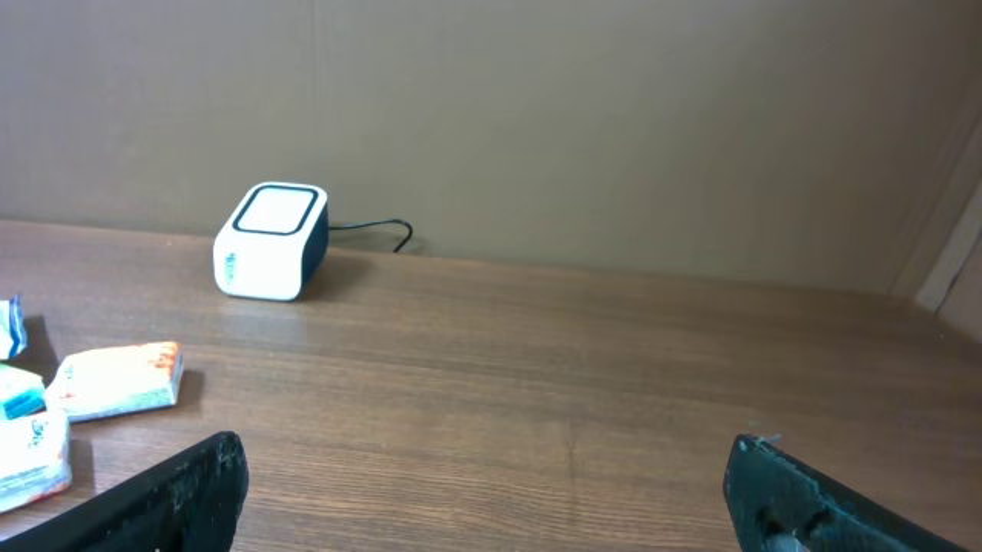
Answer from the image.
(1) How far must the jaws travel forward to reach the level of the scanner at (272, 241), in inches?
Solution: About 15.1 inches.
(2) How far sideways must you move the gripper to be aligned with the scanner at (272, 241), in inches?
Solution: 8.4 inches left.
